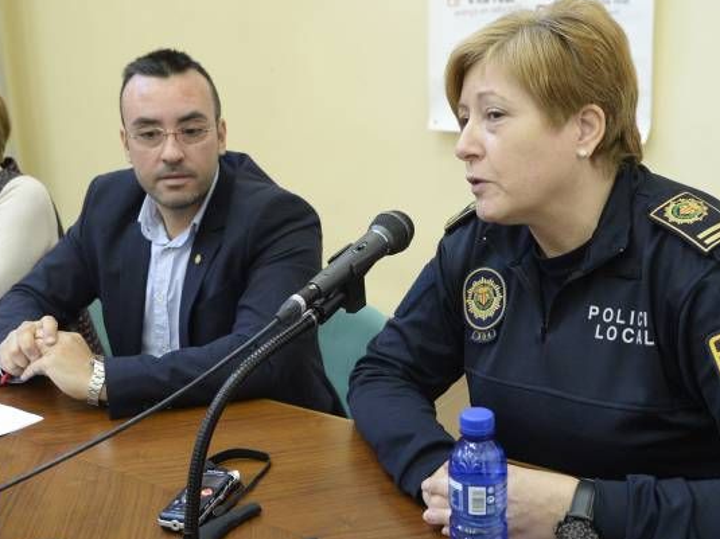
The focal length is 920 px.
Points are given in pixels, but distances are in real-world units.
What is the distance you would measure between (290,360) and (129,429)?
0.39 metres

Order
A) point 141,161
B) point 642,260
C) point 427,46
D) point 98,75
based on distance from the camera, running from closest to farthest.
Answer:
point 642,260 < point 141,161 < point 427,46 < point 98,75

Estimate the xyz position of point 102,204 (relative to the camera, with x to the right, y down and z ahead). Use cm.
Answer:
(-61, -15, 219)

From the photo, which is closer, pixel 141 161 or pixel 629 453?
pixel 629 453

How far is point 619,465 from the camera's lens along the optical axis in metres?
1.39

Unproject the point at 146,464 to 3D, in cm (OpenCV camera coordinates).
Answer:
(-34, 31, 145)

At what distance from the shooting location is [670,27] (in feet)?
9.10

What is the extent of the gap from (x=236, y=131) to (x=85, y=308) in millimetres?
1708

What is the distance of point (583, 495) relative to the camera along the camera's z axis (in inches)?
46.3

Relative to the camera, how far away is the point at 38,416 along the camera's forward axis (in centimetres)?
167

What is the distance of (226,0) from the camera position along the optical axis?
3794 mm

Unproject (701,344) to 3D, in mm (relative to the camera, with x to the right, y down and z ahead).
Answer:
(457, 101, 1257)

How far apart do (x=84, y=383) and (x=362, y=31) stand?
83.0 inches

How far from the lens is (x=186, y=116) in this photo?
6.60 feet

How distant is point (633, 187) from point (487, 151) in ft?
0.77

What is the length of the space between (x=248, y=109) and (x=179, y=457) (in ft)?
8.37

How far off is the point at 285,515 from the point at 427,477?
0.21 m

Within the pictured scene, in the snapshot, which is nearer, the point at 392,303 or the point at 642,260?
the point at 642,260

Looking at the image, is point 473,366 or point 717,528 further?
point 473,366

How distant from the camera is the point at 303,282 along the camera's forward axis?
6.49 ft

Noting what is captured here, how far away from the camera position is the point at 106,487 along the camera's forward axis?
1.37 m

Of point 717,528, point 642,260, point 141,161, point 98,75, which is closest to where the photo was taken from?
point 717,528

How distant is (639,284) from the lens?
53.2 inches
